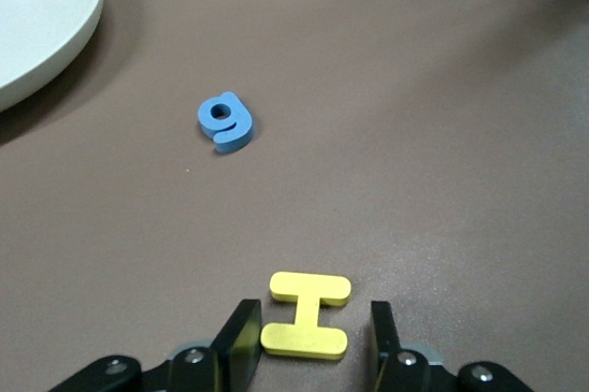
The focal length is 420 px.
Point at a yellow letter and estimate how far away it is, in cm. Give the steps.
Location: (306, 317)
Edge pixels: (302, 358), (310, 273)
Size in pixels = √((310 − 302)² + (358 − 273)²) = 85 px
Actual size ≈ 3.1 cm
Depth = focal length × actual size ÷ size in pixels = 420 × 3.1 ÷ 85 = 15.3 cm
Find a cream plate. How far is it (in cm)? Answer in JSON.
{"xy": [37, 24], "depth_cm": 25.9}
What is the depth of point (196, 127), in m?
0.217
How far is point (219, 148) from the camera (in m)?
0.206
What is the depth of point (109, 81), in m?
0.235
